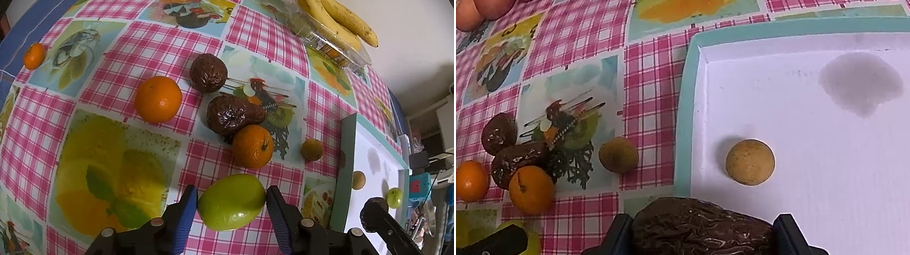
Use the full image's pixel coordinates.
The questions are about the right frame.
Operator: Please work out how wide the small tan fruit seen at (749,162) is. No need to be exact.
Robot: 1 inch
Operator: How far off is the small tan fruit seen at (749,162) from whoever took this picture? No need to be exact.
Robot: 6 inches
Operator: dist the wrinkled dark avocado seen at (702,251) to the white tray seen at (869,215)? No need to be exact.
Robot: 4 inches
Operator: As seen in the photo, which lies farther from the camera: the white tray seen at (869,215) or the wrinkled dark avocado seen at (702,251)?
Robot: the white tray
